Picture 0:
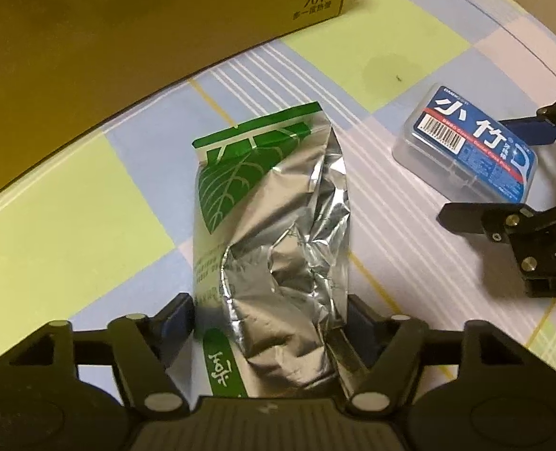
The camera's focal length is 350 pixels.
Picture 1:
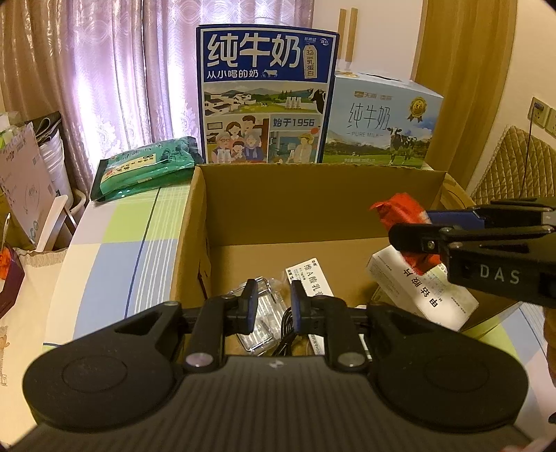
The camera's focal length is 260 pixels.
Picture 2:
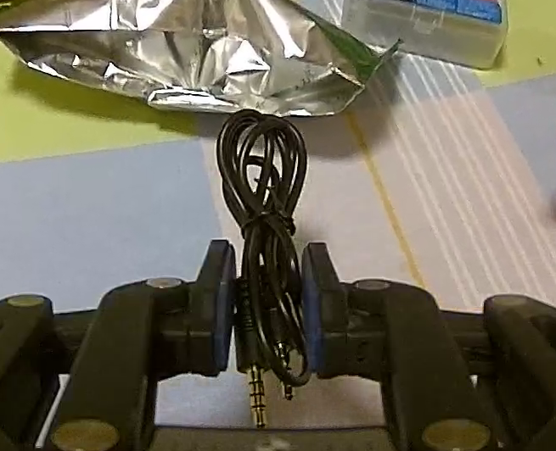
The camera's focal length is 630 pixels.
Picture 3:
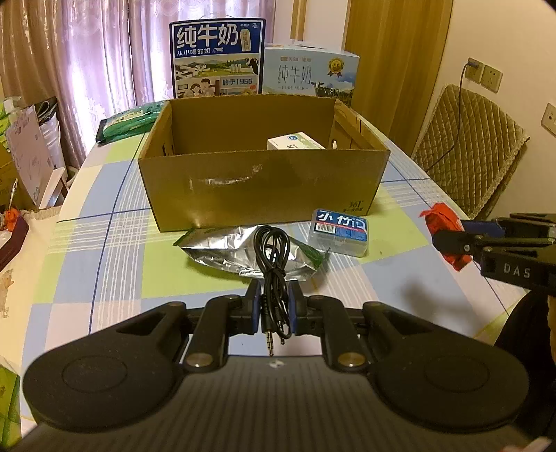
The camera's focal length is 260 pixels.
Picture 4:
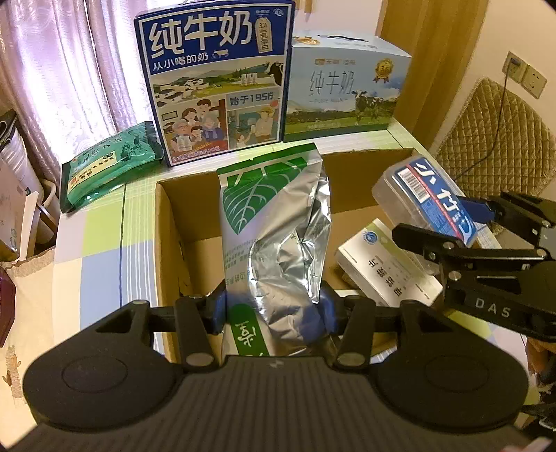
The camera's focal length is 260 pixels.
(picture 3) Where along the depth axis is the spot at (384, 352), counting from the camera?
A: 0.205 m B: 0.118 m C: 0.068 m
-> C
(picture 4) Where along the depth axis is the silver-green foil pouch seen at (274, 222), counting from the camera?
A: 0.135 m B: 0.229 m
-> A
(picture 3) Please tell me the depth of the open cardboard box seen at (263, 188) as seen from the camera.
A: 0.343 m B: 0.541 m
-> A
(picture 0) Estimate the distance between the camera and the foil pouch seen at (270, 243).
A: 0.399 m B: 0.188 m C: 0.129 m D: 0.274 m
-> C
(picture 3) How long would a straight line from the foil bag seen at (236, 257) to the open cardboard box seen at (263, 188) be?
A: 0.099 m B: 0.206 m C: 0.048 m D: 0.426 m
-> A
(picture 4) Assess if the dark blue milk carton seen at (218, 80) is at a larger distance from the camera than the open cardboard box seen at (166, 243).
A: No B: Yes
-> B
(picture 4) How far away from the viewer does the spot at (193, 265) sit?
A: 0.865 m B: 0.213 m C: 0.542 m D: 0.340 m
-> D
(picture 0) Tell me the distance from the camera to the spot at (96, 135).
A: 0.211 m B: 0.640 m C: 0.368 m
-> A
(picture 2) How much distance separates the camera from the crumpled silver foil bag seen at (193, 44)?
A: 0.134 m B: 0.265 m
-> B
